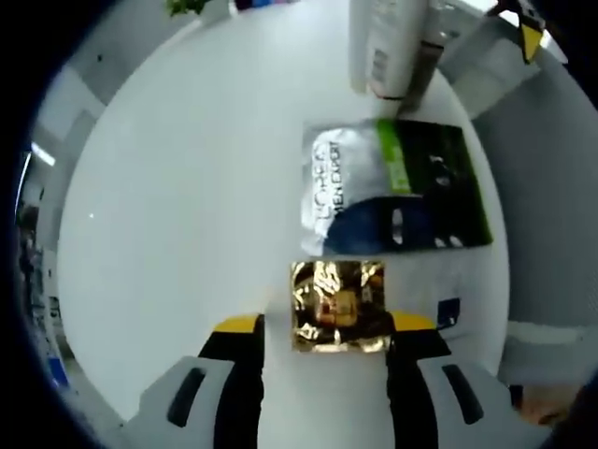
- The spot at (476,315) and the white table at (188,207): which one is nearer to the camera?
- Comparing the spot at (476,315) with the white table at (188,207), the nearer to the camera is the spot at (476,315).
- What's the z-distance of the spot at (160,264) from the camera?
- The range from the camera to the spot at (160,264) is 141 mm.
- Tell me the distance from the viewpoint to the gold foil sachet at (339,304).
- The gold foil sachet at (339,304) sits 124 mm from the camera.
